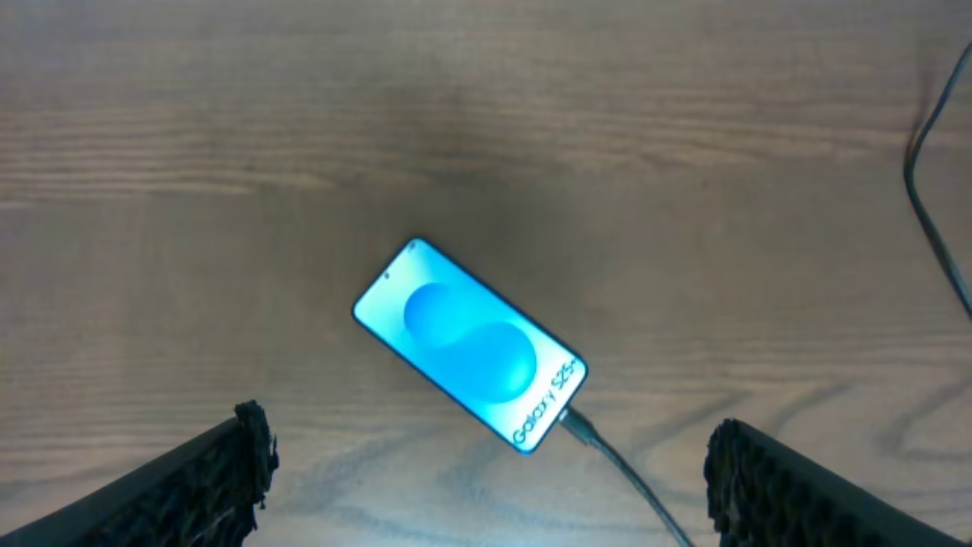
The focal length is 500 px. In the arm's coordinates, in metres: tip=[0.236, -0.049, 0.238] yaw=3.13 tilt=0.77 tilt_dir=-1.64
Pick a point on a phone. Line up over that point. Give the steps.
Phone: at (447, 324)
Going straight down, the gripper lands at: (463, 435)
Gap right in the image ≈ -0.014 m
Gap up in the image ≈ 0.072 m
Image right, in the arm's axes = (cos(yaw), sin(yaw)) = (cos(3.13), sin(3.13)) = (-1.000, 0.012)
Image up, in the arm's axes = (-sin(yaw), cos(yaw)) = (-0.012, -1.000)
Move = gap right * image right + gap up * image up = -0.014 * (-1.000, 0.012) + 0.072 * (-0.012, -1.000) = (0.013, -0.072) m
New position = tip + move = (0.236, -0.049) + (0.013, -0.072) = (0.249, -0.121) m
Length of the move = sqrt(0.013^2 + (-0.072)^2) = 0.073 m
Lined up already (within 0.02 m)? 0.073 >= 0.02, so no
